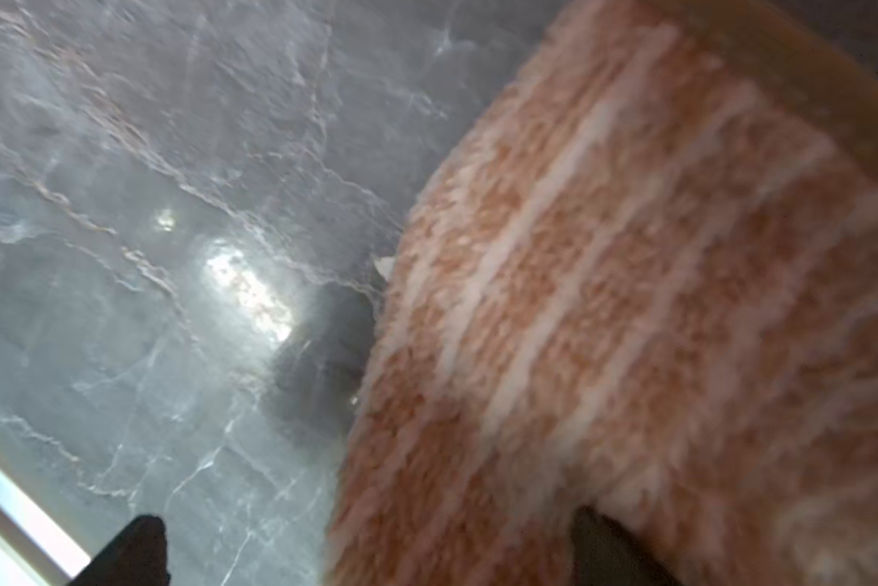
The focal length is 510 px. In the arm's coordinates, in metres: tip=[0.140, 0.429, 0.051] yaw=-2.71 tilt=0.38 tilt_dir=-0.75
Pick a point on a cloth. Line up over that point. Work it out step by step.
Cloth: pixel (668, 321)
Spot straight below the gripper: (372, 518)
Gap right in the image ~ 0.052 m
Gap up in the image ~ 0.040 m
Image right, in the arm's axes = (cos(yaw), sin(yaw)) = (cos(-2.71), sin(-2.71)) = (-0.908, -0.418)
Image up, in the arm's axes = (-sin(yaw), cos(yaw)) = (0.418, -0.908)
Move = gap right * image right + gap up * image up = 0.052 * (-0.908, -0.418) + 0.040 * (0.418, -0.908) = (-0.030, -0.058) m
New position = tip + move = (0.140, 0.429) + (-0.030, -0.058) = (0.110, 0.371) m
Length of the move = sqrt((-0.030)**2 + (-0.058)**2) = 0.065 m
Lined up already (within 0.02 m)? 0.065 >= 0.02, so no
